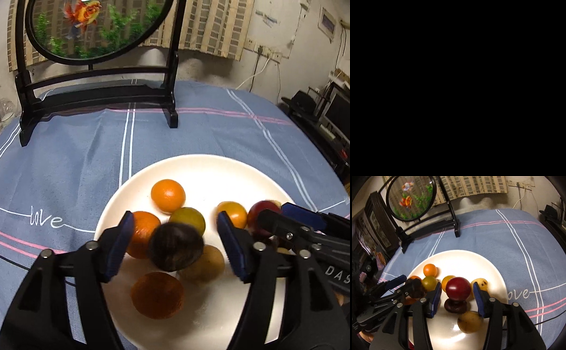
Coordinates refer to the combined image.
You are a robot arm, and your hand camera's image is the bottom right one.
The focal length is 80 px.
1. Where along the depth axis is the greenish citrus at <429, 283>, counting from the camera?
169 millimetres
2. Where along the depth axis is the dark brown fruit at <455, 305>, counting from the camera?
122 millimetres
3. Where along the depth axis is the spot at pixel <395, 263>, counting from the camera?
366 millimetres
4. Where along the depth axis is the blue cloth at <505, 240>, counting from the camera?
214 millimetres
5. Where along the depth axis is the spot at pixel <438, 195>, counting from the camera?
587 millimetres
